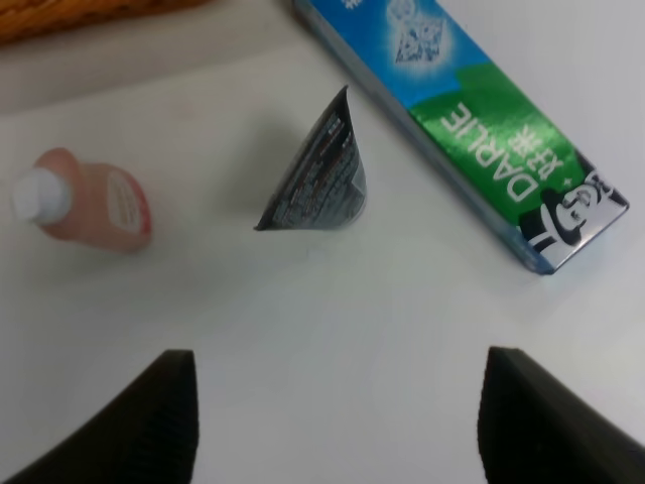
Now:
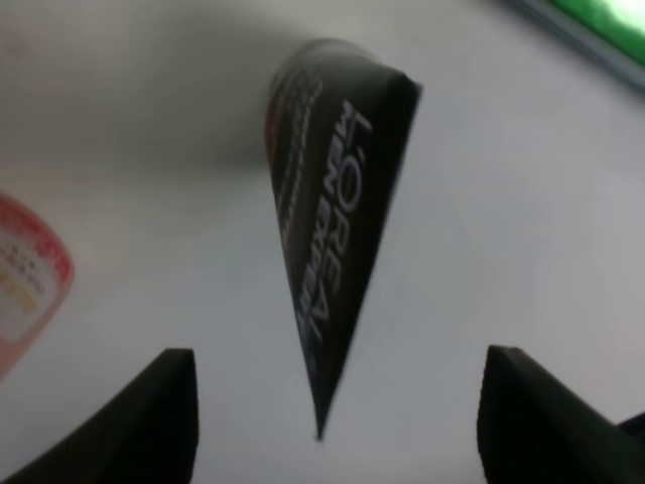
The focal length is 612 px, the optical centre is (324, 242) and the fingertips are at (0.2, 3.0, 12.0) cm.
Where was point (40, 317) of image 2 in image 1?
[127, 231]
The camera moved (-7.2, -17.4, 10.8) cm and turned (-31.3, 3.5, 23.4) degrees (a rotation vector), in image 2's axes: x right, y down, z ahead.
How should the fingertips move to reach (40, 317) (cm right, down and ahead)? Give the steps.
Match in image 1: (127, 231)
Lens distortion: small
With the camera's turn undone = (127, 231) rotated by (31.3, -3.5, -23.4) degrees = (-7, -28)
Shift in y = -28 − 317 = -345 px
Pixels from centre = -28 − 242 = -270 px
Depth = (focal length × move down − pixels from centre × move ahead) / shift = (612 × (-17.4) − (-270) × 10.8) / (-345) = (-10648.8 − (-2916)) / (-345) = -7732.8 / (-345) = 22.4 cm
Right of the camera ≈ -10.2 cm
Down from the camera ≈ 2.7 cm
From the fingertips = (right, down, depth) − fingertips = (-10.2, 2.7, 22.4) − (0.2, 3.0, 12.0) = (-10.4, -0.3, 10.4) cm
Between the fingers? no
